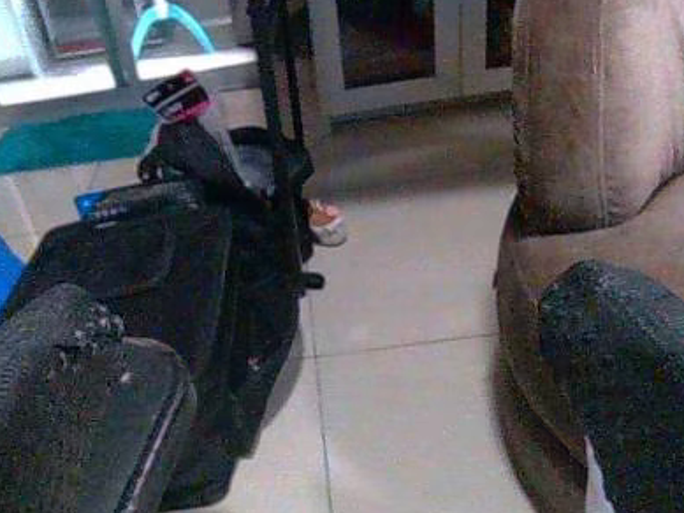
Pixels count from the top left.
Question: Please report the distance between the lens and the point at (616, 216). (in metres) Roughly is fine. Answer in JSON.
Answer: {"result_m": 0.85}

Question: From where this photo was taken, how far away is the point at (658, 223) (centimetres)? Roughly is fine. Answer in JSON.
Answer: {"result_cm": 84}

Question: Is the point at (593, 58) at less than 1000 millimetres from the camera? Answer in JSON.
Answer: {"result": true}

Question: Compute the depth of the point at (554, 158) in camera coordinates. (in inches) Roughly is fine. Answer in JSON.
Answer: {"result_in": 32}

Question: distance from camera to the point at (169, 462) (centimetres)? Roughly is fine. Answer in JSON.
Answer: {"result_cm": 65}

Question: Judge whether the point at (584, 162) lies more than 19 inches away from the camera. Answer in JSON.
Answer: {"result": true}

